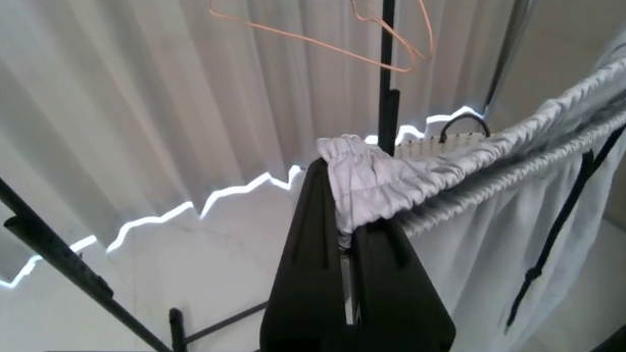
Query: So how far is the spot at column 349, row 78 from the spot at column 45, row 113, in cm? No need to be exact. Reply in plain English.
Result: distance from the spot at column 349, row 78 to the spot at column 45, row 113 is roughly 114 centimeters
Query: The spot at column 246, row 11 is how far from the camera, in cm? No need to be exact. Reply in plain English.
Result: The camera sees the spot at column 246, row 11 at a depth of 110 centimeters.
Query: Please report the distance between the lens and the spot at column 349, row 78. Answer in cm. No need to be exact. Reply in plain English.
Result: In camera coordinates, the spot at column 349, row 78 has a depth of 145 centimeters.
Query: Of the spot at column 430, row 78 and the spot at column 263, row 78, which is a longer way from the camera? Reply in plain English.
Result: Of the two, the spot at column 430, row 78 and the spot at column 263, row 78, the farther is the spot at column 430, row 78.
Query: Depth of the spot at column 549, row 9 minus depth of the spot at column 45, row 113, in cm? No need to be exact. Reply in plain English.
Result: Measured from the camera, the spot at column 549, row 9 sits behind the spot at column 45, row 113 by 17 centimeters.
